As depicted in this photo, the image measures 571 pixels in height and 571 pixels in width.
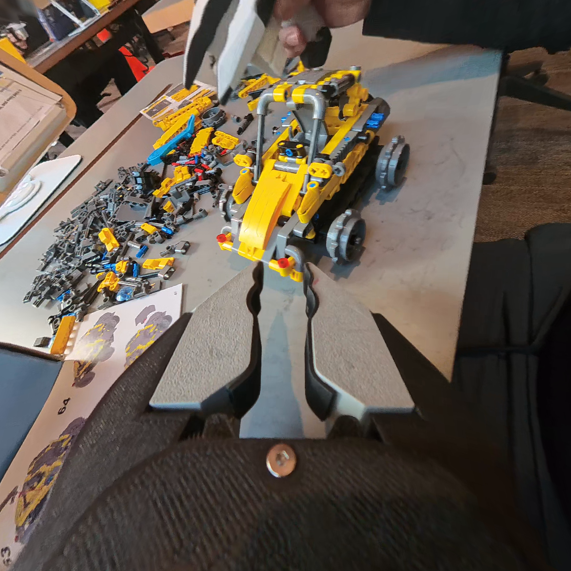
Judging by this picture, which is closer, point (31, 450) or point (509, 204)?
point (31, 450)

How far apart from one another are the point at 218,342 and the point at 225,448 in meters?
0.035

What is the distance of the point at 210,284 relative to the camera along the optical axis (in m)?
0.224

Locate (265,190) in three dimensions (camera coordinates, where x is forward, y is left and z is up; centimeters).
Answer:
(18.3, 1.5, 7.0)

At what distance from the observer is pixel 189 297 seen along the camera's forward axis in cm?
22.3

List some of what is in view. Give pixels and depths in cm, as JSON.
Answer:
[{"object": "grey counter", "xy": [430, 248], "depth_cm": 17.8}]

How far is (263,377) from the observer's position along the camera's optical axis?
167 mm

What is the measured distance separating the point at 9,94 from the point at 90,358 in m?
0.478

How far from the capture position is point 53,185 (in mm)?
447

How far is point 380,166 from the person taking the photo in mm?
194

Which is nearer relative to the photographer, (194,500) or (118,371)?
(194,500)

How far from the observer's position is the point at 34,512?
15.1 cm

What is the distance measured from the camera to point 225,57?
8.16 inches

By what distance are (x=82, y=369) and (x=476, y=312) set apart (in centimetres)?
37.4

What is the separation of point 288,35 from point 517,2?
204 mm

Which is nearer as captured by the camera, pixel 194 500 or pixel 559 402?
pixel 194 500

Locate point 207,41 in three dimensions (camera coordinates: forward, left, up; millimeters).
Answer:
(236, 73, 231)

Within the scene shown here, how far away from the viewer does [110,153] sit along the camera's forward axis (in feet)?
1.486
